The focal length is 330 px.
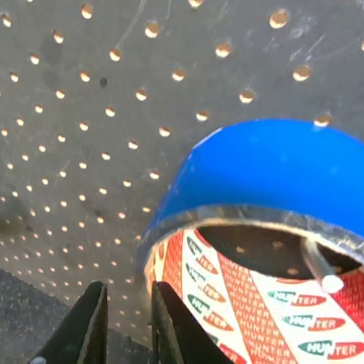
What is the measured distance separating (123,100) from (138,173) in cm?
3.9

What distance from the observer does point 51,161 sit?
0.588 ft

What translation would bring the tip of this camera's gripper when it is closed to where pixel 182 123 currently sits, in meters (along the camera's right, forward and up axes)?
(0.016, 0.042, 0.056)

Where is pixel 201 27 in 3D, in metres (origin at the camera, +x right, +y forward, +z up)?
(0.006, 0.114, 0.052)

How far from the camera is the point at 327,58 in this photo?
11.0 cm

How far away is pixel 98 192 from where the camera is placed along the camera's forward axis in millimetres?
184

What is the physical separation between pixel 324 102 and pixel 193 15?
52 mm

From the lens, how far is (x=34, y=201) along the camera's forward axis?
0.211 metres

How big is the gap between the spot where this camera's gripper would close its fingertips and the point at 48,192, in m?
0.125

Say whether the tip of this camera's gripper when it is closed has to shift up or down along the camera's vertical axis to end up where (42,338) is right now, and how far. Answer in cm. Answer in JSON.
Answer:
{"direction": "down", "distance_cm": 10.7}

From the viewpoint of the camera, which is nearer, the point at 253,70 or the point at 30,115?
the point at 253,70

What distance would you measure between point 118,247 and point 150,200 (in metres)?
0.055

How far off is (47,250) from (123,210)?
0.100 metres

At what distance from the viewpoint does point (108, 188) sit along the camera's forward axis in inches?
7.02

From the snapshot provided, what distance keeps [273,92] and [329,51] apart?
0.78 inches

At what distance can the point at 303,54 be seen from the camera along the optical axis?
111 millimetres

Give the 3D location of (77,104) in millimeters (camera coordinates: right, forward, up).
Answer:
(-49, 149, 36)

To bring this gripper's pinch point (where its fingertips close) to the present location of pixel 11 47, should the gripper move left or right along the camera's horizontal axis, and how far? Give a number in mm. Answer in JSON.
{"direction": "left", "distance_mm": 61}

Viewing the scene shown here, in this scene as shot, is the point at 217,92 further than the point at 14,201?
No

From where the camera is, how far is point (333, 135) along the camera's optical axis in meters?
0.118

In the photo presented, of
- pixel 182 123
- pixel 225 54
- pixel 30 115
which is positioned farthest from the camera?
pixel 30 115

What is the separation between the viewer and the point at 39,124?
0.165m

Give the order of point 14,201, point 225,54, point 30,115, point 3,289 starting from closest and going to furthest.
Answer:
point 225,54, point 30,115, point 14,201, point 3,289

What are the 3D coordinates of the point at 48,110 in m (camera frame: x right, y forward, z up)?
(-0.066, 0.157, 0.036)

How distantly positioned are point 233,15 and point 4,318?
0.301 metres

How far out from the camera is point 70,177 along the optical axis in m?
0.183

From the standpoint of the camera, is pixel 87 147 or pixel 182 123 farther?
pixel 87 147
